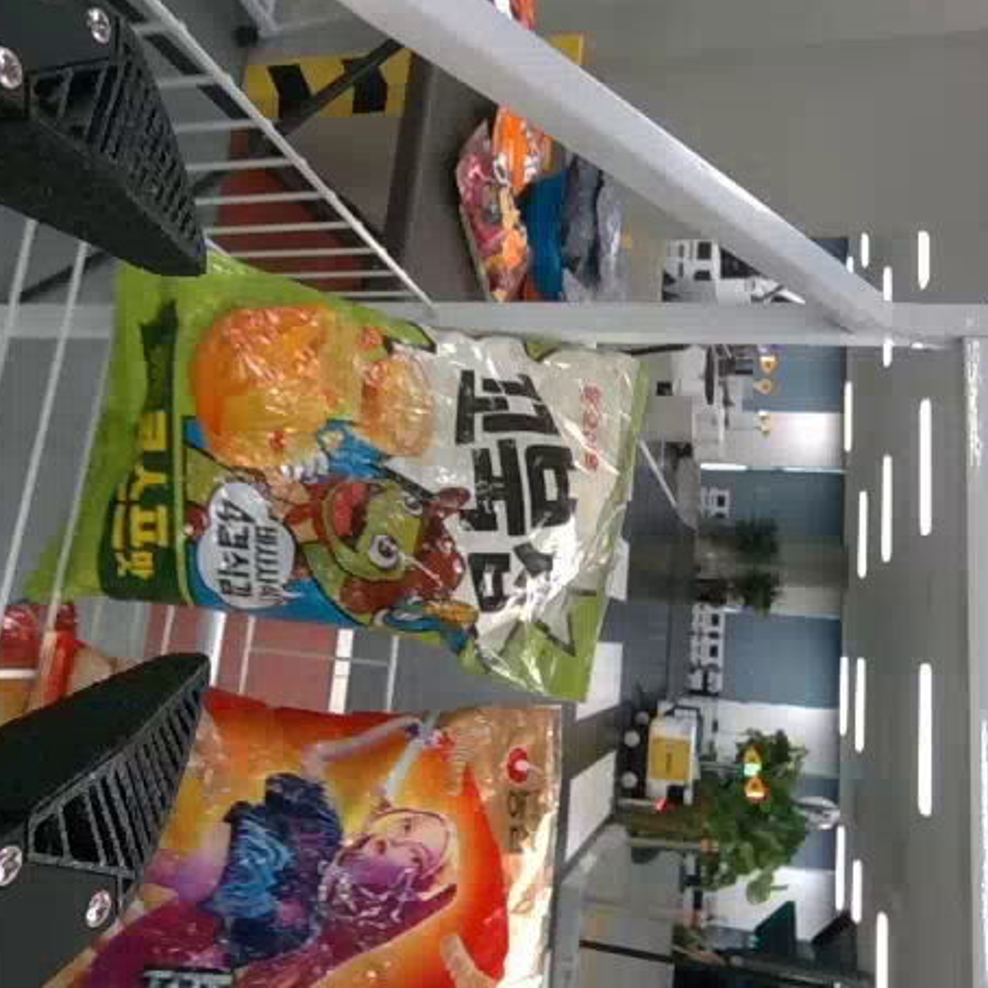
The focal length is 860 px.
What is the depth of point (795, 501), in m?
8.384
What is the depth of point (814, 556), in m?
8.274
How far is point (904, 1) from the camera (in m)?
1.565
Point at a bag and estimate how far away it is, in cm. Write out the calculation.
Pixel: (320, 460)
Edges: (100, 420), (619, 529)
Span in pixels = sqrt((619 - 100)^2 + (529 - 420)^2) = 530 px
True span: about 22.6 cm
Depth = focal length * true span / span in pixels = 860 * 22.6 / 530 = 36.7 cm
